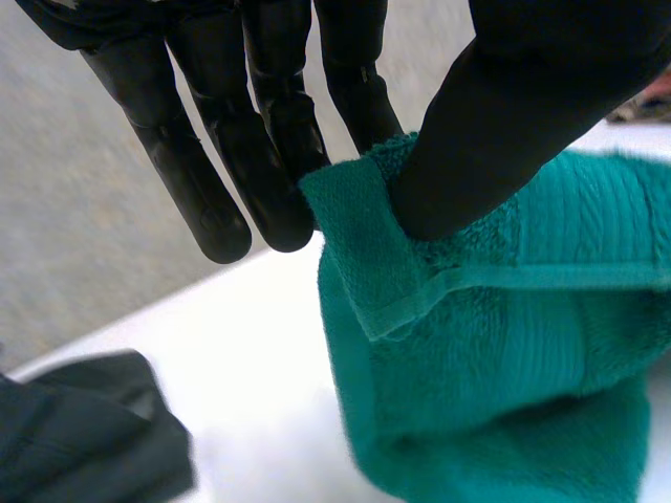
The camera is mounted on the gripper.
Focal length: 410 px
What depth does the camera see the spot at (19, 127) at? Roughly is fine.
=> 0.54 meters
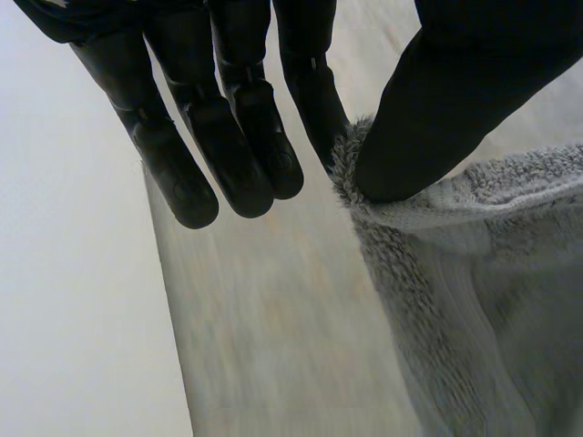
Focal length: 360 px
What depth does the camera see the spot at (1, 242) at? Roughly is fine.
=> 0.45 meters
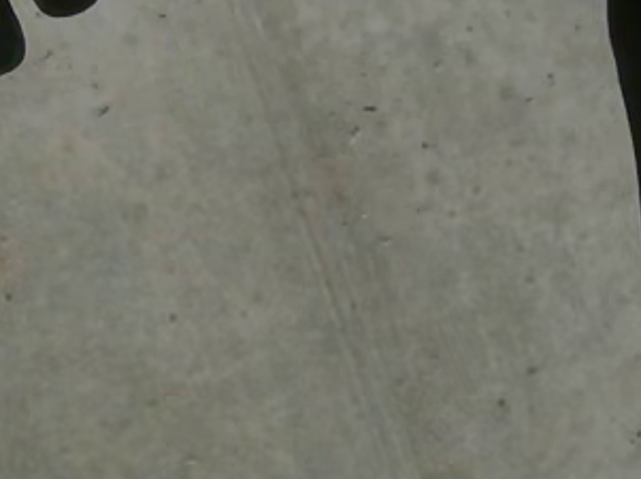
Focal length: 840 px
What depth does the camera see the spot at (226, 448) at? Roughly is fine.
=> 0.65 meters
